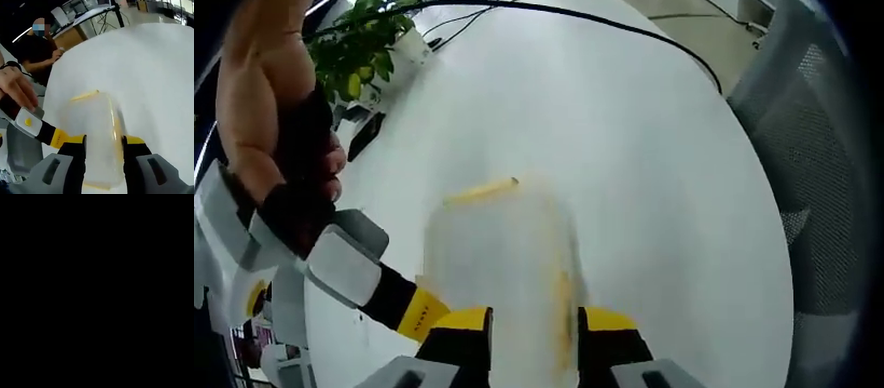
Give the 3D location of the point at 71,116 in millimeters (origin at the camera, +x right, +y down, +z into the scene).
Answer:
(-74, 59, 243)

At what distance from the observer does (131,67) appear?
22.9cm

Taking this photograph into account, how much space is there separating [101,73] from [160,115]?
0.208m

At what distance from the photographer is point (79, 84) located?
284 millimetres

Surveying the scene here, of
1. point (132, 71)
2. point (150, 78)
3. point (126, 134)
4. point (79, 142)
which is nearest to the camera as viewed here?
point (79, 142)

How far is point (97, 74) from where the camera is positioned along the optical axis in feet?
0.887

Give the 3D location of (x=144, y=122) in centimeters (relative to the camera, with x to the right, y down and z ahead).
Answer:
(10.1, 5.7, 16.0)

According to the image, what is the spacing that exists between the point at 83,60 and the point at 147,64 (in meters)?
0.250

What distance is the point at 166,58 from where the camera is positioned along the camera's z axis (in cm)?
18.9

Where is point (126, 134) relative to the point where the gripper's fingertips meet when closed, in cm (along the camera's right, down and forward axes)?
(4.2, 2.4, 4.1)

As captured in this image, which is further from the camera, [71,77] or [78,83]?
[71,77]

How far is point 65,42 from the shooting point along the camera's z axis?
143.9cm

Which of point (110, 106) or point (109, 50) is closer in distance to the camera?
point (110, 106)

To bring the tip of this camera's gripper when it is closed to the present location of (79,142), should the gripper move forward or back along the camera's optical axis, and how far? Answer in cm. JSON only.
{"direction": "back", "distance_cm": 4.7}

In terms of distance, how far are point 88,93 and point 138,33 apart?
0.380 metres

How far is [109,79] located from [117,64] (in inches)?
2.52

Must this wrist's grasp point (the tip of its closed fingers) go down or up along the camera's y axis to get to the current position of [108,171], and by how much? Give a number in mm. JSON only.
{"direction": "down", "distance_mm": 112}

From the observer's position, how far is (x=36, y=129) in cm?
7.4

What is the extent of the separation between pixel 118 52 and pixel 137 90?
0.582 feet

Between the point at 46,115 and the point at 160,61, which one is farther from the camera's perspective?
the point at 46,115

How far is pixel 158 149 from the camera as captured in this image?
0.121 meters

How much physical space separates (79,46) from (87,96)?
1.179ft

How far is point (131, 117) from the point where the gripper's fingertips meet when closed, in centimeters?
7.7

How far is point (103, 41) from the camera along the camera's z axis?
354mm

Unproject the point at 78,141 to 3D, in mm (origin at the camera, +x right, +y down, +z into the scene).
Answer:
(-21, 47, 82)

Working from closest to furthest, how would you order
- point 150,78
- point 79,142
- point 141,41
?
point 79,142 < point 150,78 < point 141,41

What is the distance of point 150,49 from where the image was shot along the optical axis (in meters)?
0.229
